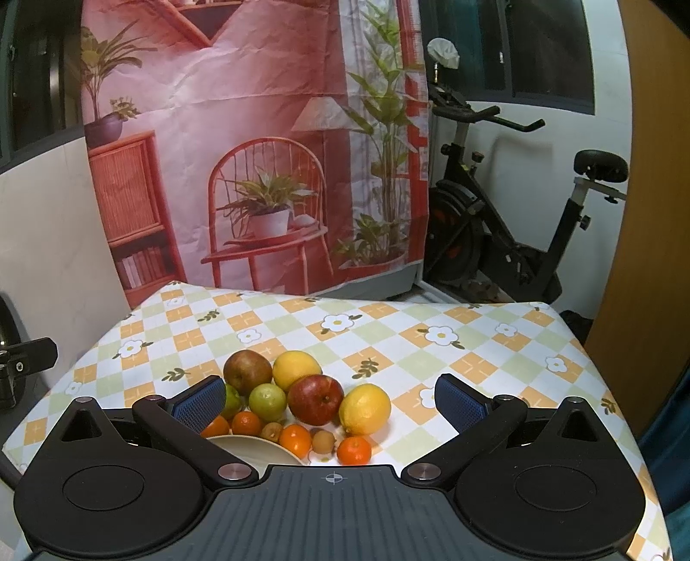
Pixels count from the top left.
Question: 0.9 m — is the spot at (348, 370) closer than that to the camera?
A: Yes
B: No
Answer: A: Yes

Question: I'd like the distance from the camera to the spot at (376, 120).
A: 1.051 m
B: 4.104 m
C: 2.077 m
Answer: A: 1.051 m

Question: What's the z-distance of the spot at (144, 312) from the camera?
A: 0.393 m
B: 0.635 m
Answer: B: 0.635 m

